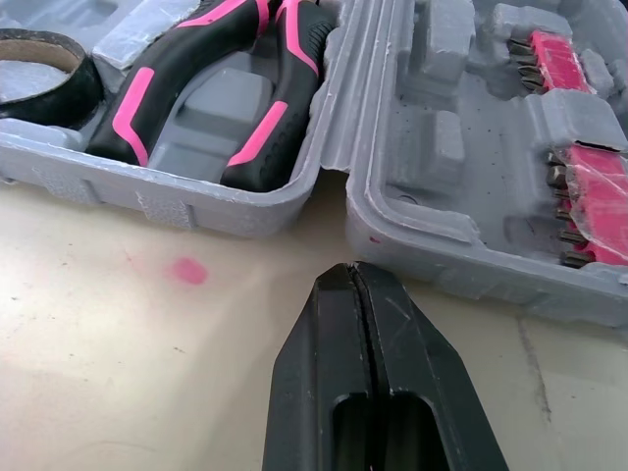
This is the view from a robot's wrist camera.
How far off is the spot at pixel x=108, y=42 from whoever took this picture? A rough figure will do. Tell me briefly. 119 mm from the camera.
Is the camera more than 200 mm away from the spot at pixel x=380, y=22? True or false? False
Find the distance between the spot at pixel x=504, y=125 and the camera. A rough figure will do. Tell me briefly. Approximately 135 mm.
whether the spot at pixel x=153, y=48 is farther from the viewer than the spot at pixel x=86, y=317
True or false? True
